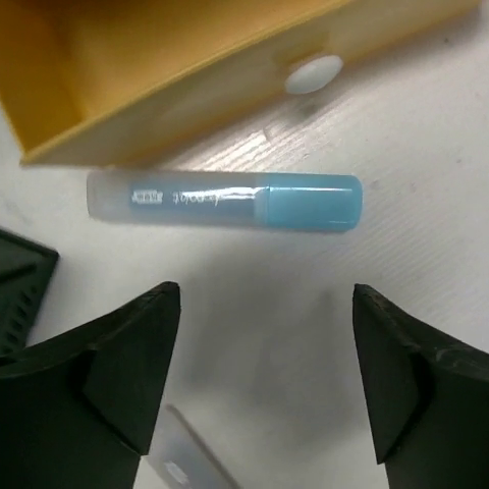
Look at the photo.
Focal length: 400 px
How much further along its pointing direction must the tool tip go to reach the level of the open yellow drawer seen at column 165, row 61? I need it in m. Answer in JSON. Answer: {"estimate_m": 0.090}
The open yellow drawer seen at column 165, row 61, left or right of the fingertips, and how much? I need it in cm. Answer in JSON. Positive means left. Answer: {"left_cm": 4.4}
